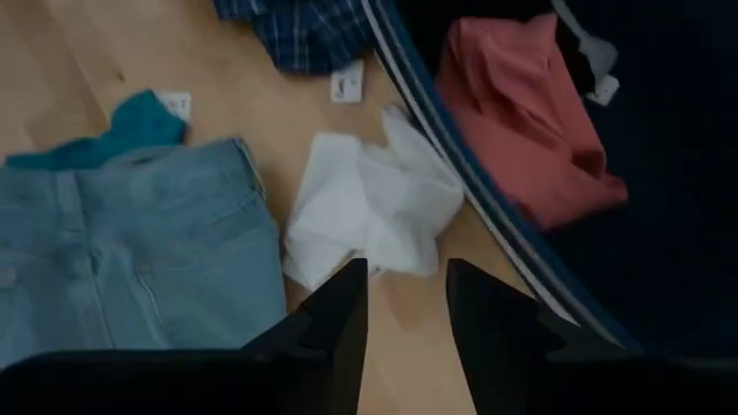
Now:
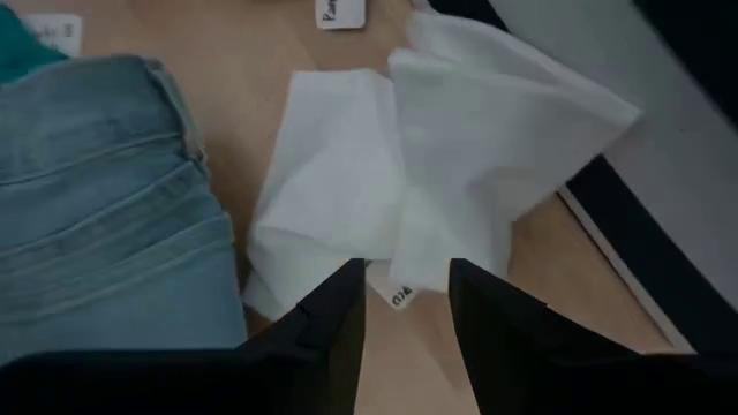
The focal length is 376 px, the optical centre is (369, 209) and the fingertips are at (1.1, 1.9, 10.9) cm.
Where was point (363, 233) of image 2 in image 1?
[350, 234]
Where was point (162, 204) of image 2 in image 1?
[242, 215]
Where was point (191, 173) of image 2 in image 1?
[257, 199]
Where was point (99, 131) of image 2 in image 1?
[214, 177]
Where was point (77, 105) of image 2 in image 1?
[205, 165]
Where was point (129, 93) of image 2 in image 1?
[229, 158]
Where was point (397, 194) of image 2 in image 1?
[366, 216]
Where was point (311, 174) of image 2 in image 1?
[323, 199]
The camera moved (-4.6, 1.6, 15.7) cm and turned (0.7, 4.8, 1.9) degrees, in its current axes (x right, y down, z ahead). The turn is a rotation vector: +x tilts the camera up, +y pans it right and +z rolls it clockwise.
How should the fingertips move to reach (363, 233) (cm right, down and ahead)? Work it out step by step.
Same point in image 1: (350, 234)
Lens distortion: small
Corrected for the turn = (350, 234) rotated by (-0.7, -4.8, -1.9) degrees = (319, 240)
Disparity in x = 319 - 363 = -44 px
Pixels from centre = 319 - 369 = -50 px
Depth = (focal length * move right - pixels from centre * move ahead) / disparity = (376 * (-4.6) - (-50) * 15.7) / (-44) = (-1729.6 - (-785)) / (-44) = -944.6 / (-44) = 21.5 cm
Right of the camera = (x - centre x) * depth / focal length = (363 - 369) * 21.5 / 376 = -0.3 cm
Down from the camera = (y - centre y) * depth / focal length = (233 - 209) * 21.5 / 376 = 1.4 cm
Offset = (right, down, depth) - fingertips = (-0.3, 1.4, 21.5) - (1.1, 1.9, 10.9) = (-1.4, -0.5, 10.6) cm
Would the fingertips close on that exact spot? no
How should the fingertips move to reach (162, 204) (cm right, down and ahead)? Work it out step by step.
Same point in image 1: (242, 215)
Lens distortion: small
Corrected for the turn = (242, 215) rotated by (-0.7, -4.8, -1.9) degrees = (206, 225)
Disparity in x = 206 - 162 = 44 px
Pixels from centre = 206 - 369 = -163 px
Depth = (focal length * move right - pixels from centre * move ahead) / disparity = (376 * (-4.6) - (-163) * 15.7) / 44 = (-1729.6 - (-2559.1)) / 44 = 829.5 / 44 = 18.9 cm
Right of the camera = (x - centre x) * depth / focal length = (162 - 369) * 18.9 / 376 = -10.4 cm
Down from the camera = (y - centre y) * depth / focal length = (204 - 209) * 18.9 / 376 = -0.3 cm
Offset = (right, down, depth) - fingertips = (-10.4, -0.3, 18.9) - (1.1, 1.9, 10.9) = (-11.5, -2.2, 8.0) cm
Would the fingertips close on that exact spot? no
